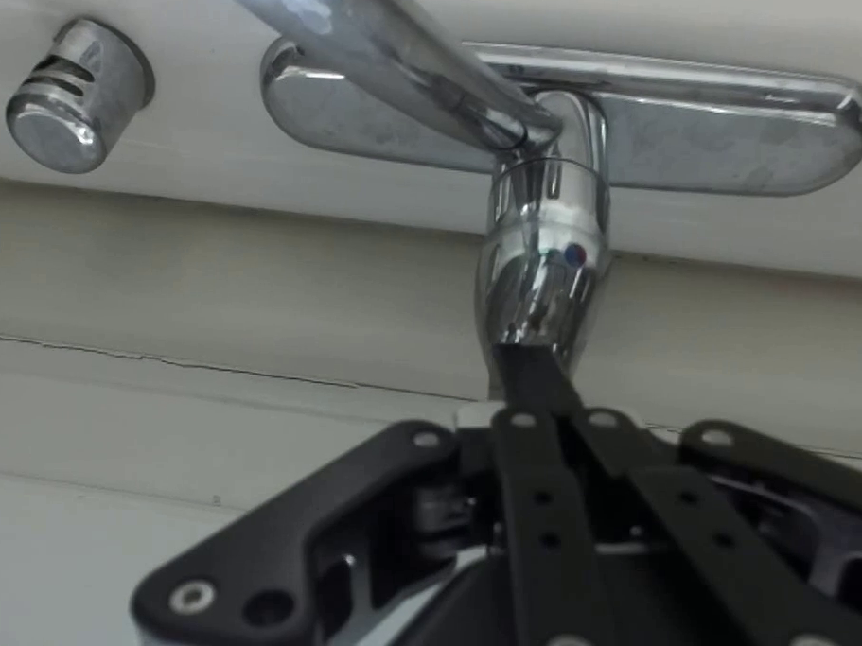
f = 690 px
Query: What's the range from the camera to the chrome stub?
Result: 28.5 centimeters
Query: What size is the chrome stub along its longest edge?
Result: 6.8 centimeters
